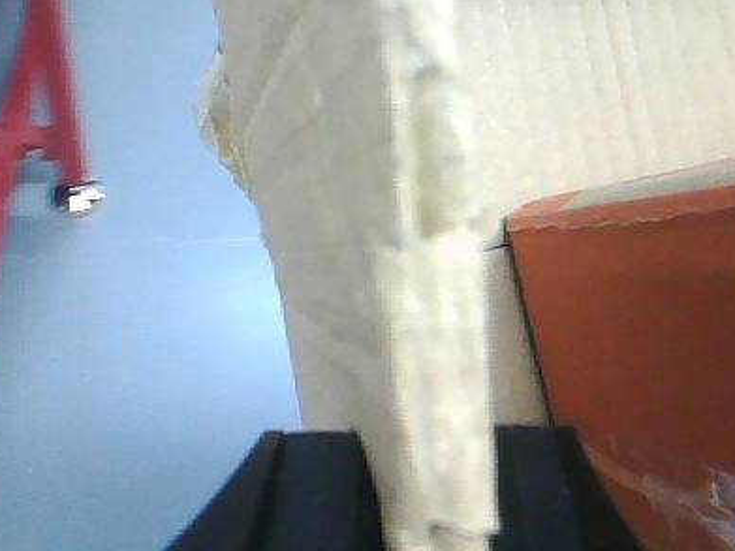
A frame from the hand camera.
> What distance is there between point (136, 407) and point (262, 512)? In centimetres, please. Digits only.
122.9
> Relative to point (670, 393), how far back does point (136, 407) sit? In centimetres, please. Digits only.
106.7
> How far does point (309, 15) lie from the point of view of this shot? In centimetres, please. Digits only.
11.3
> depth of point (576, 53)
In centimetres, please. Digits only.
27.1
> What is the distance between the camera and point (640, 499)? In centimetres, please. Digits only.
23.7
